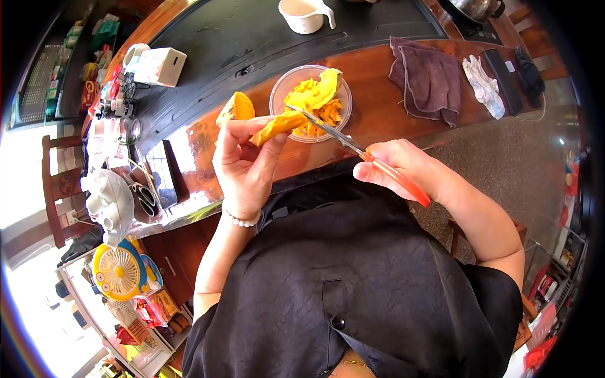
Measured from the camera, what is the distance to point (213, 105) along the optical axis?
1.125ft

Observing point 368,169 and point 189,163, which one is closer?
point 368,169

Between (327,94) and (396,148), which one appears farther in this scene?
(327,94)

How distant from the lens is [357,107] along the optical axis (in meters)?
0.286

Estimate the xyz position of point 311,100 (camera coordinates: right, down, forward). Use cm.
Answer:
(2.2, -13.0, 25.1)

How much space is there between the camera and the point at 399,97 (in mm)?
266

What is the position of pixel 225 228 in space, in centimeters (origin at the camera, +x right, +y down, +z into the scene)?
(-9.6, 4.8, 25.0)

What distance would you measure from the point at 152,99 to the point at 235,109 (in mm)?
344

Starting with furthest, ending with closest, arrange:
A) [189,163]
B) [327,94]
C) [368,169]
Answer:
[189,163]
[327,94]
[368,169]

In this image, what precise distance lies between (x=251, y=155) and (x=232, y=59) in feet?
0.868

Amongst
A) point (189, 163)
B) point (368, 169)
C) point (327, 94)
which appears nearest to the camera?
point (368, 169)

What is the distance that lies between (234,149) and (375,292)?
0.209m

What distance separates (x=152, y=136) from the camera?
402 millimetres

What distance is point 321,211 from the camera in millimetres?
286

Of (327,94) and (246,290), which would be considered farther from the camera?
(327,94)

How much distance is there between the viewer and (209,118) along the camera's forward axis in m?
0.345

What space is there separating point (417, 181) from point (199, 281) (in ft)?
1.163

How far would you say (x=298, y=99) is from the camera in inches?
10.14

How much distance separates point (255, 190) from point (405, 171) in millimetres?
165

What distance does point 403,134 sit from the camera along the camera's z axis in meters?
0.279

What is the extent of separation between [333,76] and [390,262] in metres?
0.233

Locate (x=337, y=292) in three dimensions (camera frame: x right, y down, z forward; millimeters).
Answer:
(41, 97, 169)

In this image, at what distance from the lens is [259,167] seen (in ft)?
0.674
